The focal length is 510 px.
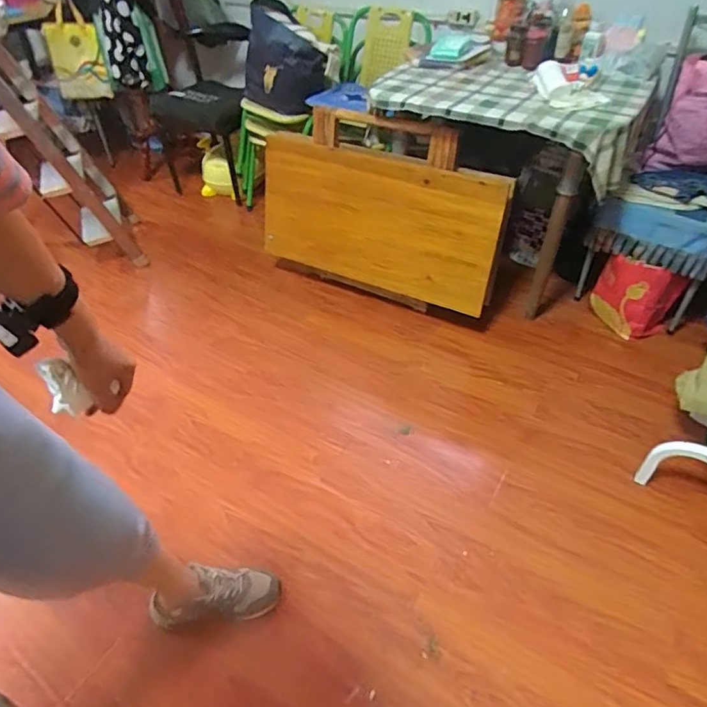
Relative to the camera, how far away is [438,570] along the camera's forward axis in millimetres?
1154

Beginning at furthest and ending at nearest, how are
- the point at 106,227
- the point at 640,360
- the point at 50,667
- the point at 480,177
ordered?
the point at 106,227
the point at 640,360
the point at 480,177
the point at 50,667

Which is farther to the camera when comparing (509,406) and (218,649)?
(509,406)

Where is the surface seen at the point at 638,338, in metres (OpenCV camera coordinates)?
(0.881, -0.048, 1.581)

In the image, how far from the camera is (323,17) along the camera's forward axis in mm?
1769

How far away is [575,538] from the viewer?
1.19 meters

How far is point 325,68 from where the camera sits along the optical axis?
5.585 ft

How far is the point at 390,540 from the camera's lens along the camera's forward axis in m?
1.21

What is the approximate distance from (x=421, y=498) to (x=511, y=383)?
467 millimetres

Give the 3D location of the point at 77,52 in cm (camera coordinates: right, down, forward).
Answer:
(-115.9, -126.2, 211.8)

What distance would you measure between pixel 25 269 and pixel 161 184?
2.19 meters

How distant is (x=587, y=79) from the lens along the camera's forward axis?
4.267 ft

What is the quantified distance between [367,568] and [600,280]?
1.12m

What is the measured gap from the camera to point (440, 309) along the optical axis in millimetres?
1688

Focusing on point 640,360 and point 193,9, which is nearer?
point 640,360

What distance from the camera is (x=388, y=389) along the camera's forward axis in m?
1.53

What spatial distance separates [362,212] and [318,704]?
1.27 metres

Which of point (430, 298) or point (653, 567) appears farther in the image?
point (430, 298)

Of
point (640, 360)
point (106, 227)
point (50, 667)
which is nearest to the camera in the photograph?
point (50, 667)

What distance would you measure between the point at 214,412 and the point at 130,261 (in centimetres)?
83.7

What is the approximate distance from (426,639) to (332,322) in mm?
979

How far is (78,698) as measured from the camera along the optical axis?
101.4cm

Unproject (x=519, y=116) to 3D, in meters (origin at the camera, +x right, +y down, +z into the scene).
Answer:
(0.399, -0.570, 1.217)
